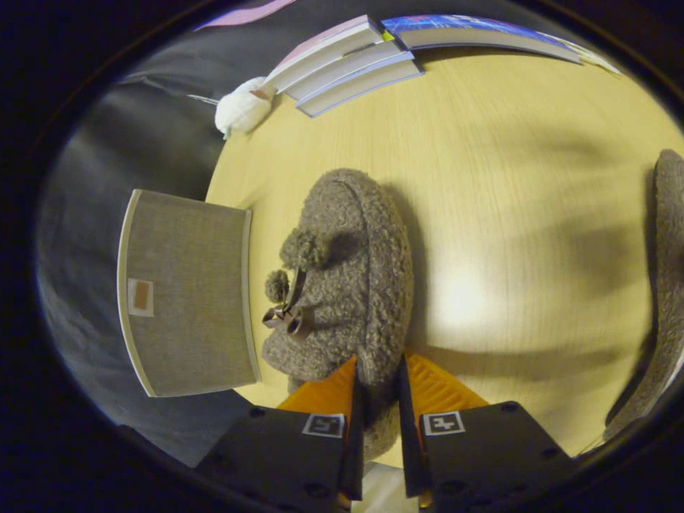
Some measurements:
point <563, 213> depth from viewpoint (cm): 9.8
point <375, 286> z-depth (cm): 11.9
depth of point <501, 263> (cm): 12.4
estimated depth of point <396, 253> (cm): 12.4
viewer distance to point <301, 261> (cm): 12.3
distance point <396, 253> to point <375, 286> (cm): 2.4
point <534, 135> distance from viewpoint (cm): 10.9
